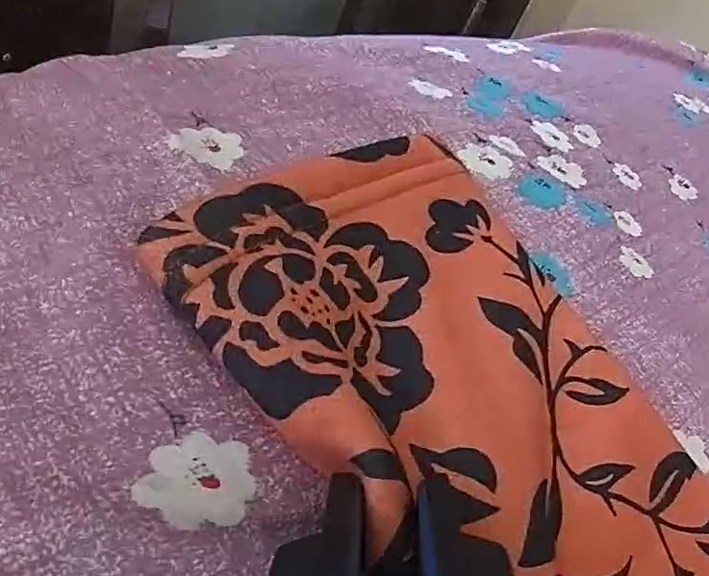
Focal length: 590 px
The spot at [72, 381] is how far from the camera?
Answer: 11.6 cm.
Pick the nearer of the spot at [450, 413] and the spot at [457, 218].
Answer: The spot at [450, 413].
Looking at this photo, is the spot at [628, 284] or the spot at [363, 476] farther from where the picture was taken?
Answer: The spot at [628, 284].
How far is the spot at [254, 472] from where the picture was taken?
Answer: 11.8 cm.
